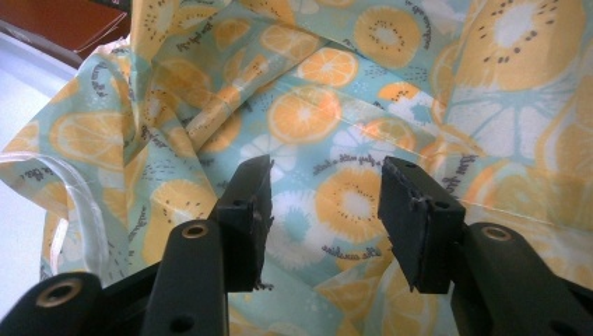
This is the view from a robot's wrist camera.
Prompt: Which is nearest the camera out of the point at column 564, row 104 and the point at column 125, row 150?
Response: the point at column 564, row 104

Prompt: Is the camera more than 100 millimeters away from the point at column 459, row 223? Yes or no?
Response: no

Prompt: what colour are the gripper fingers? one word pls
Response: Black

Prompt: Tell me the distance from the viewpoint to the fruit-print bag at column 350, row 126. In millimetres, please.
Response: 209 millimeters

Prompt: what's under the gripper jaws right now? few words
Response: the fruit-patterned fabric

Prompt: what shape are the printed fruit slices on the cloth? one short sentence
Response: Most of them are round.

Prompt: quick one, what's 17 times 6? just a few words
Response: it's 102

